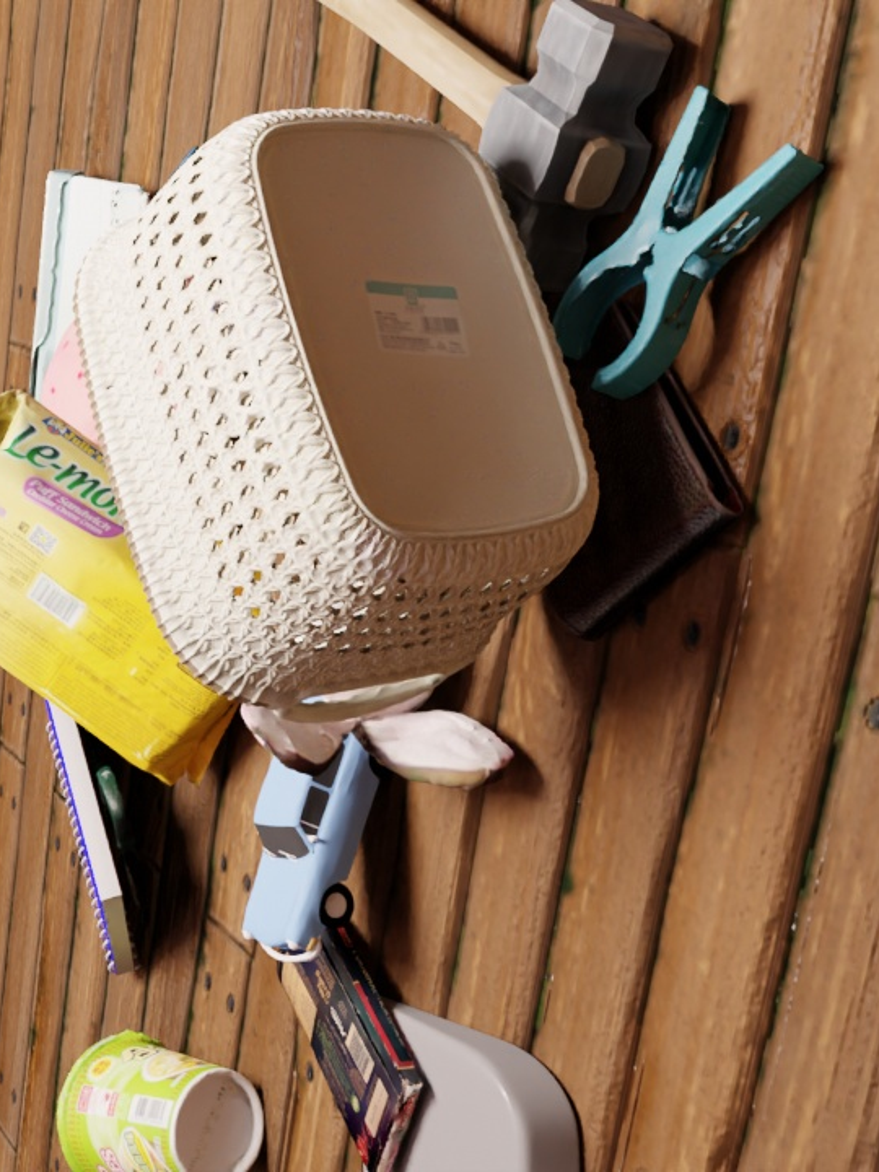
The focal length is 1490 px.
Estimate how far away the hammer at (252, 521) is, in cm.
83.3
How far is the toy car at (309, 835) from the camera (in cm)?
79.3
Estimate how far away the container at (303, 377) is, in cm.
63.5
